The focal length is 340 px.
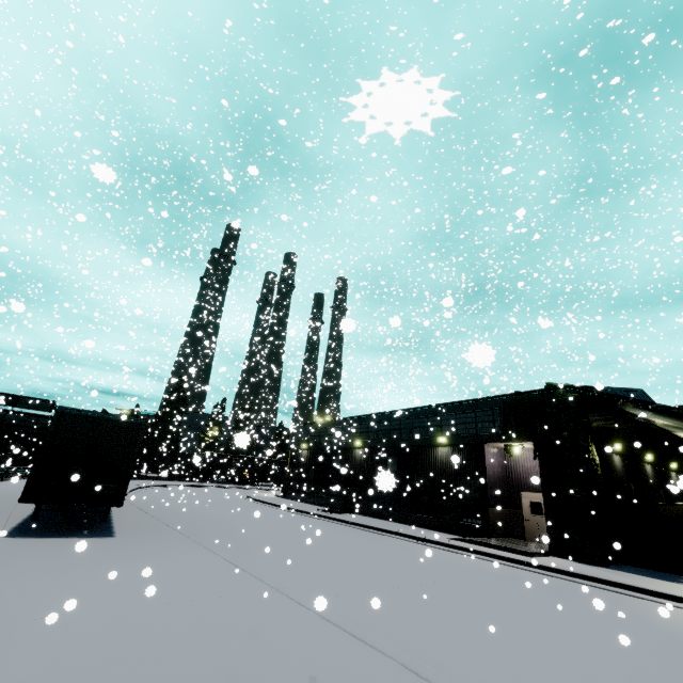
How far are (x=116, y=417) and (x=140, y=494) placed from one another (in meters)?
21.6

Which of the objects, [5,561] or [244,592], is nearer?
[244,592]

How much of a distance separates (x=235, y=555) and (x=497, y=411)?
52.6 feet

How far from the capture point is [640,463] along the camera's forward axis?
2062cm

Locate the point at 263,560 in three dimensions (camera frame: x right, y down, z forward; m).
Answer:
(-2.53, 7.06, 11.00)

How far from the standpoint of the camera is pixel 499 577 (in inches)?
468

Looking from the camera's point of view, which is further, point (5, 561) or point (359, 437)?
point (359, 437)

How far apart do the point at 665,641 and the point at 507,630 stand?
3.62 meters

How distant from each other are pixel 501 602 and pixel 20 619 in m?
10.3

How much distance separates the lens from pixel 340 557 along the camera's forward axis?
1257 cm

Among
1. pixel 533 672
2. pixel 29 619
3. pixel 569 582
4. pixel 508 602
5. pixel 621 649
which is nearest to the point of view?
pixel 29 619

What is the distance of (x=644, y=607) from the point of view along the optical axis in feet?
32.7

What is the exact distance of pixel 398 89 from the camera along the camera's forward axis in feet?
1.68

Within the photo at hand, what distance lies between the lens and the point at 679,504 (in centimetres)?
1880

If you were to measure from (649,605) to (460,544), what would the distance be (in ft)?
24.0

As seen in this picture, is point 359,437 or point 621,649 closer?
point 621,649

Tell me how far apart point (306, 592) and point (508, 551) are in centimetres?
1184

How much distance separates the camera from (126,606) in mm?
5848

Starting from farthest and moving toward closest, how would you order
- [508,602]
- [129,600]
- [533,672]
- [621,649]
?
[508,602], [621,649], [129,600], [533,672]

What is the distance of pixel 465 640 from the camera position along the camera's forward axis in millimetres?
6516

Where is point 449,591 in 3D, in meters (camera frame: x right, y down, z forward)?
(3.05, 7.05, 9.62)

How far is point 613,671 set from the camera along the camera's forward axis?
5855mm

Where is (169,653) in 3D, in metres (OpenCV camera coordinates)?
(-2.28, 4.13, 4.52)
